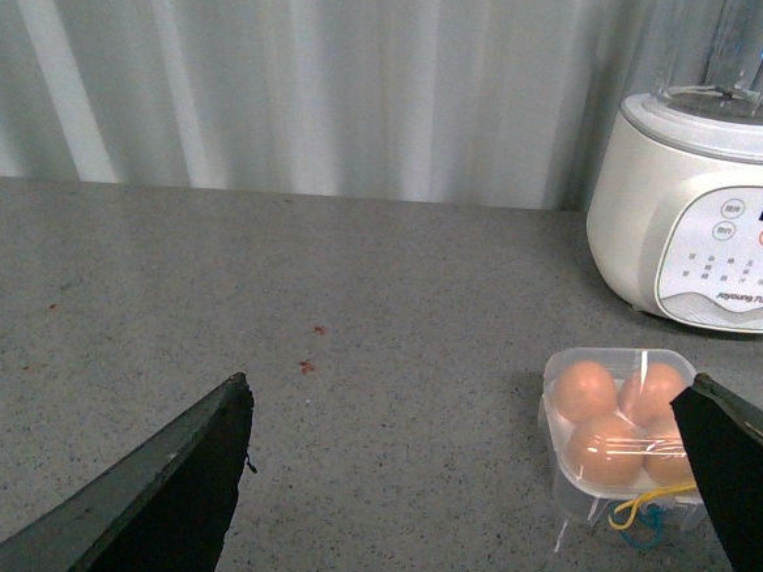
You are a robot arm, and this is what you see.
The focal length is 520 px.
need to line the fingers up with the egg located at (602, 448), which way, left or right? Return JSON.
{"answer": "right"}

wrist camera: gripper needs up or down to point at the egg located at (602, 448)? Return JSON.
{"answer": "down"}

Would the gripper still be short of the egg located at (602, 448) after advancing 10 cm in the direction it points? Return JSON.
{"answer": true}

